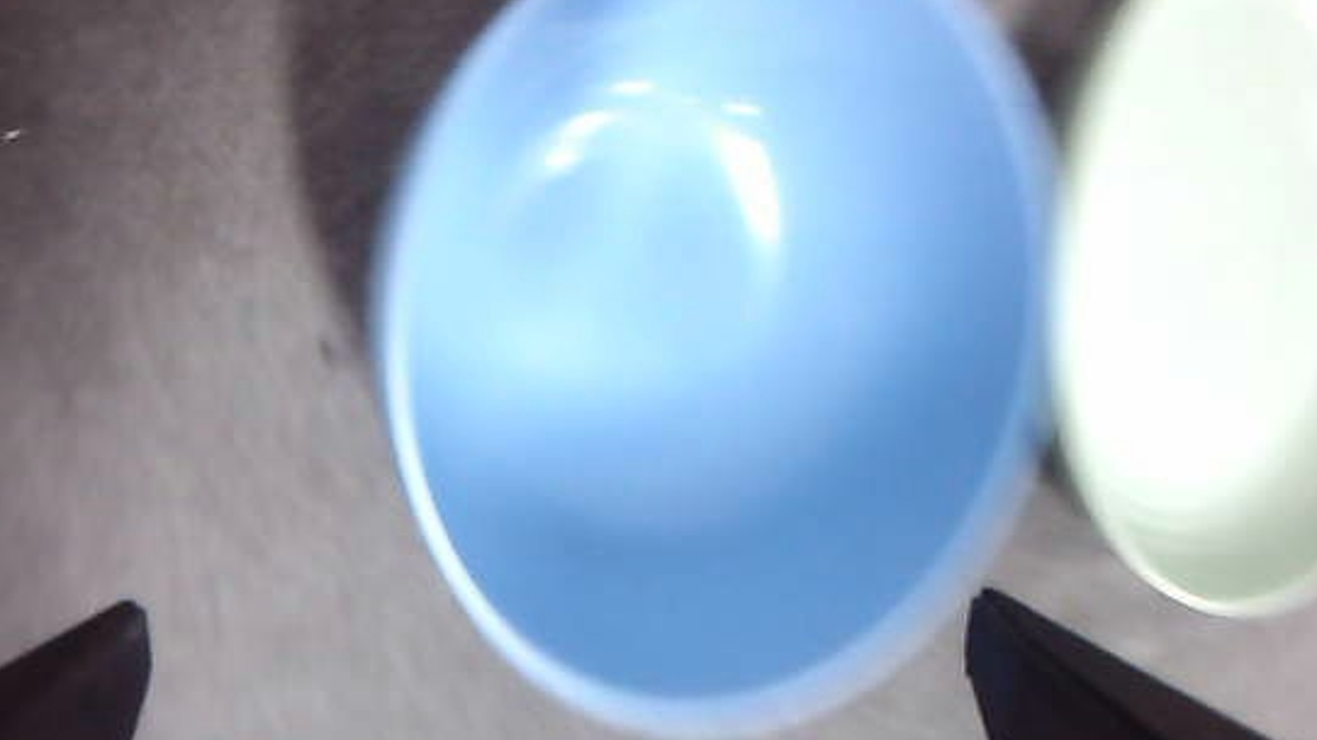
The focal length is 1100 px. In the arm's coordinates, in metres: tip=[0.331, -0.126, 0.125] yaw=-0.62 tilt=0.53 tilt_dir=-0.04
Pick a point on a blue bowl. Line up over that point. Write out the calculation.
Blue bowl: at (709, 300)
Spot straight below the gripper: (428, 537)
Offset right in the picture ≈ 0.082 m
Offset up in the picture ≈ 0.034 m
Picture right, in the arm's axes = (cos(yaw), sin(yaw)) = (cos(-0.62), sin(-0.62)) = (0.814, -0.581)
Picture up, in the arm's axes = (-sin(yaw), cos(yaw)) = (0.581, 0.814)
Move = offset right · picture right + offset up · picture up = 0.082 · (0.814, -0.581) + 0.034 · (0.581, 0.814) = (0.087, -0.020) m
New position = tip + move = (0.331, -0.126) + (0.087, -0.020) = (0.418, -0.146) m
Length of the move = √(0.087² + (-0.020)²) = 0.089 m
Lined up to begin with (within 0.02 m)? 0.089 ≥ 0.02, so no
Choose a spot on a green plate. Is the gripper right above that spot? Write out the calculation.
Green plate: at (1191, 212)
Spot straight below the gripper: (428, 537)
Offset right in the picture ≈ 0.239 m
Offset up in the picture ≈ 0.056 m
Picture right, in the arm's axes = (cos(yaw), sin(yaw)) = (cos(-0.62), sin(-0.62)) = (0.814, -0.581)
Picture up, in the arm's axes = (-sin(yaw), cos(yaw)) = (0.581, 0.814)
Move = offset right · picture right + offset up · picture up = 0.239 · (0.814, -0.581) + 0.056 · (0.581, 0.814) = (0.227, -0.093) m
New position = tip + move = (0.331, -0.126) + (0.227, -0.093) = (0.558, -0.219) m
Length of the move = √(0.227² + (-0.093)²) = 0.245 m
Lined up (within 0.02 m)? 0.245 ≥ 0.02, so no
